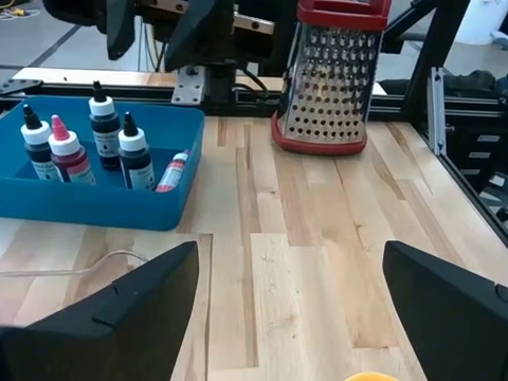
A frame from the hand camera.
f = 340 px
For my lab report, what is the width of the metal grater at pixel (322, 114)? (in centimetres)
The metal grater at pixel (322, 114): about 12.3 cm.

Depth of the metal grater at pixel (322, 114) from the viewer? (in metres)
It's 0.498 m away.

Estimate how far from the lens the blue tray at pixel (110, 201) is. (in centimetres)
I'd say 36.1 cm.

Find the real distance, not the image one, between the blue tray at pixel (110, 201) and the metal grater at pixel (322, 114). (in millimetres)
About 308 mm, straight-line.

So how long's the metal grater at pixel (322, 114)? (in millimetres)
174 mm.

